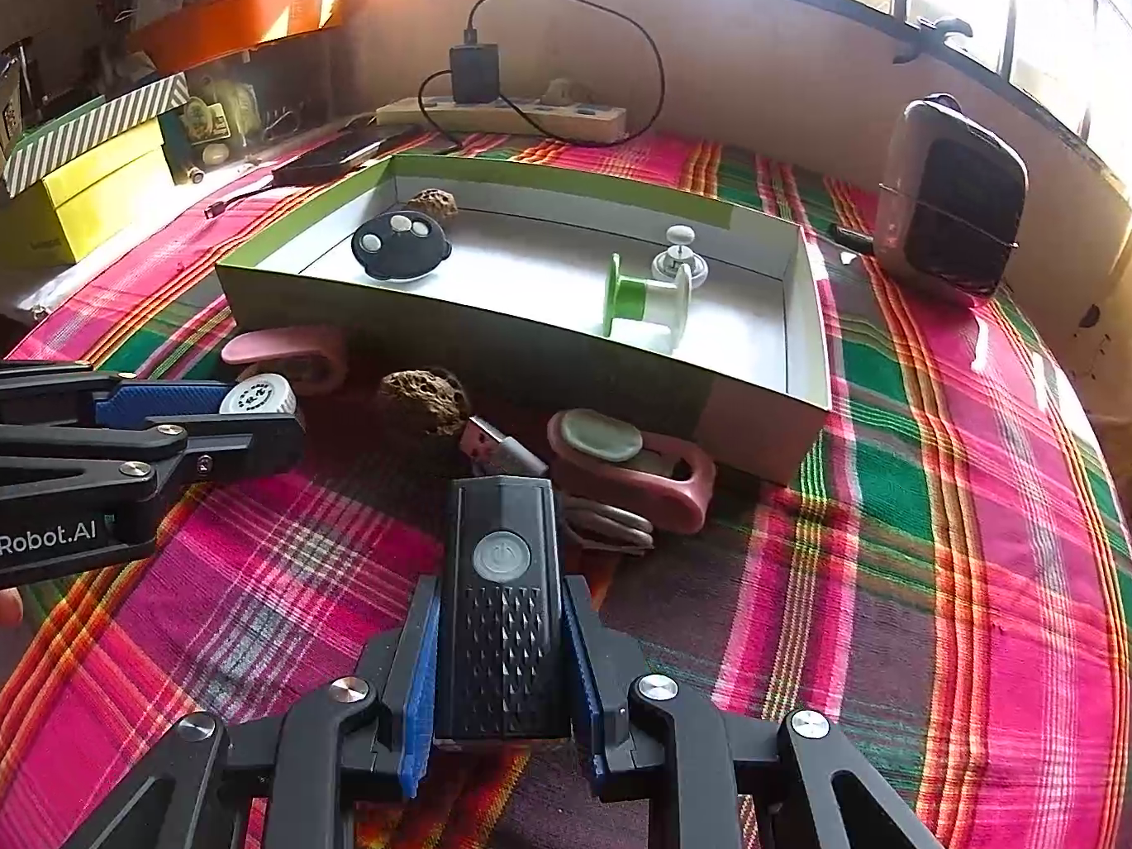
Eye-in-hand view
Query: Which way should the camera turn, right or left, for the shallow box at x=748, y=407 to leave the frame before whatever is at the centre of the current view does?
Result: left
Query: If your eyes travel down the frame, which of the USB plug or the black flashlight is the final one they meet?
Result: the black flashlight
